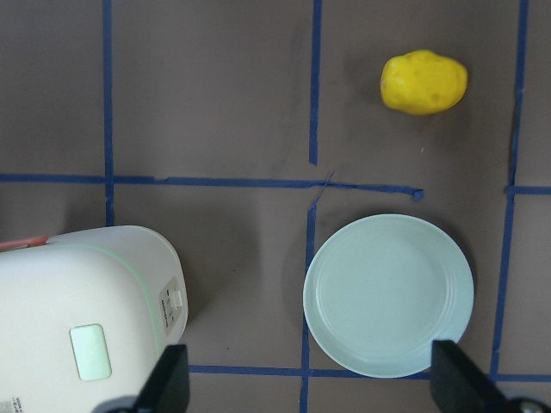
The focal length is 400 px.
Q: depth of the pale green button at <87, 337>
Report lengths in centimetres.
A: 31.0 centimetres.
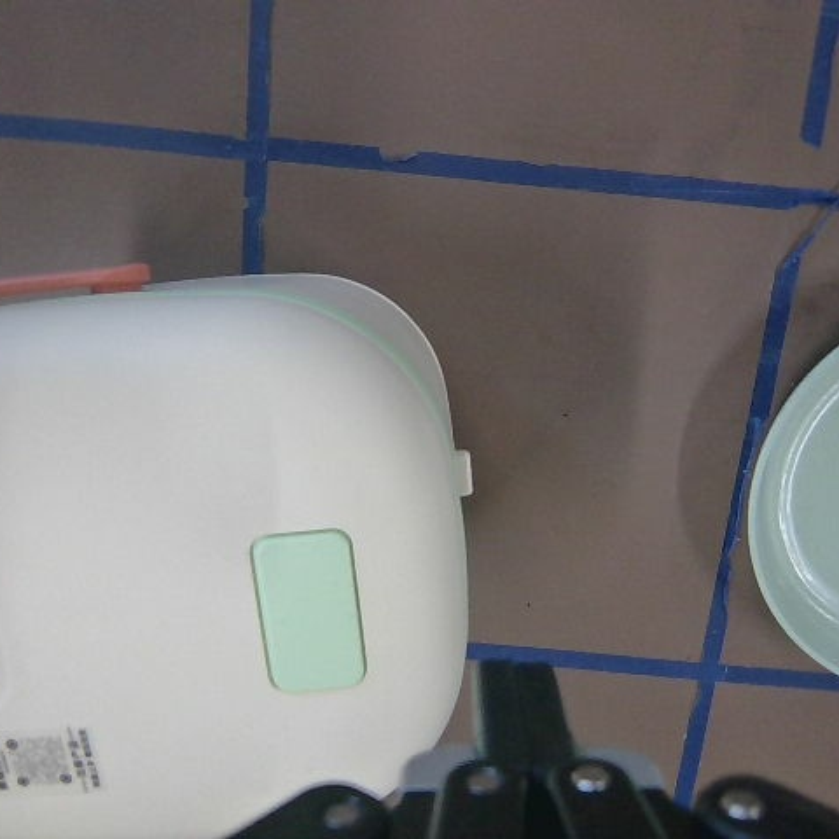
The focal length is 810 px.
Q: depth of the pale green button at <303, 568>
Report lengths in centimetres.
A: 20.8 centimetres.
